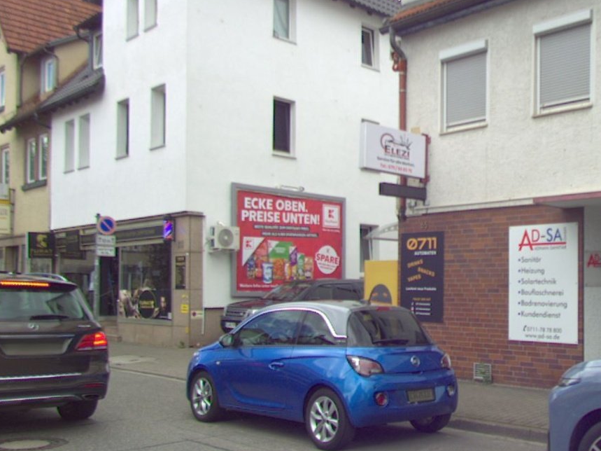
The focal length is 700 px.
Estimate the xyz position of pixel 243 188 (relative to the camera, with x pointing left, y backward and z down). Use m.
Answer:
(1.40, -18.62, -0.92)

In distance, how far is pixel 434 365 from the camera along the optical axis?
7.24 metres

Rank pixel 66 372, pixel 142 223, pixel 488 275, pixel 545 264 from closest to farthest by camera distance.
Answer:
1. pixel 66 372
2. pixel 545 264
3. pixel 488 275
4. pixel 142 223

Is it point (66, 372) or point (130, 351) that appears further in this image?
point (130, 351)

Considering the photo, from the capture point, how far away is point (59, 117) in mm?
24171

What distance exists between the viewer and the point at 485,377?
1013cm

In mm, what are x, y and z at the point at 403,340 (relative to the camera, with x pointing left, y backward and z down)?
(-1068, -7140, 1153)

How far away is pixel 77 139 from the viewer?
22.9 m

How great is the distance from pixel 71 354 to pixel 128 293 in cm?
1224

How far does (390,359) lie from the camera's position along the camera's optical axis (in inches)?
271

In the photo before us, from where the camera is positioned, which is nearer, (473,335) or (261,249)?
(473,335)

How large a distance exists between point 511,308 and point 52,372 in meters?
6.29

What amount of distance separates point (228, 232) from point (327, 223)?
3539 millimetres

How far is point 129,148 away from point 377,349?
14.8 metres

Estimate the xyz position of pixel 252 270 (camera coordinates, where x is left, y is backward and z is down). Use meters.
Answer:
(1.17, -18.67, 1.16)

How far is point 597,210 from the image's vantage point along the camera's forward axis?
9.48 m

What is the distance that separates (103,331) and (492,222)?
5.96m

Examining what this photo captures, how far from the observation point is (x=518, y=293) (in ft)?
33.2

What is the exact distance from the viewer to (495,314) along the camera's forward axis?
34.2 feet

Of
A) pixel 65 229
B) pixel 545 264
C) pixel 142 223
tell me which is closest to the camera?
pixel 545 264

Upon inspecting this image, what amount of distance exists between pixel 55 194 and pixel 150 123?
637 cm

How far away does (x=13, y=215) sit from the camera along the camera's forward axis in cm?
2750

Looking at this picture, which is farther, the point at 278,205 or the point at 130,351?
the point at 278,205
